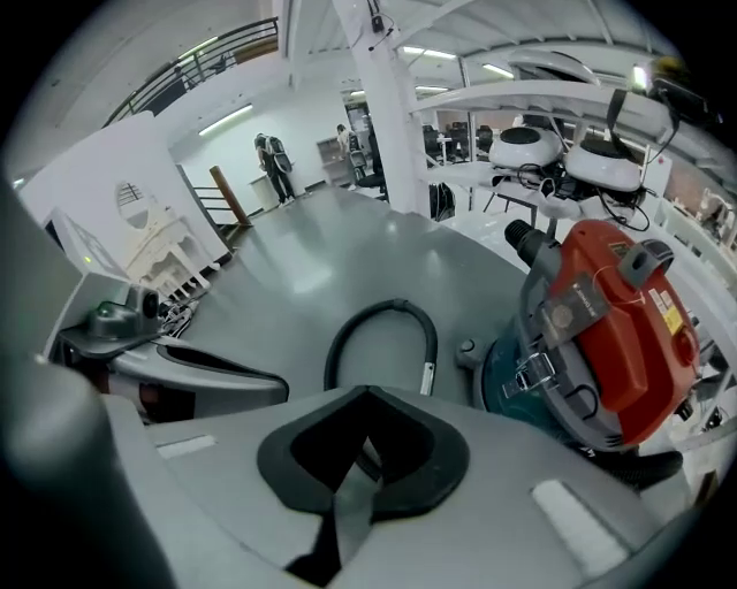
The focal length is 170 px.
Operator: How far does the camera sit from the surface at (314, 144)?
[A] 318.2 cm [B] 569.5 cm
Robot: [A] 318.2 cm
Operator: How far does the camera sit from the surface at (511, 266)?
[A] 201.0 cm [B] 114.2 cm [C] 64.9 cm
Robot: [C] 64.9 cm
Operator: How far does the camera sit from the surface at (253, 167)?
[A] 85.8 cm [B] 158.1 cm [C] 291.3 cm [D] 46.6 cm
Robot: [C] 291.3 cm
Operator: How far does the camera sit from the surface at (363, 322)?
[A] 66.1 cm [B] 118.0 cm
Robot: [A] 66.1 cm
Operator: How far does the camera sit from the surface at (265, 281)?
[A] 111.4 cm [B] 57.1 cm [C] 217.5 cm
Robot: [A] 111.4 cm
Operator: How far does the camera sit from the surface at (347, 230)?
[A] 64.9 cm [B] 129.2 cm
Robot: [B] 129.2 cm
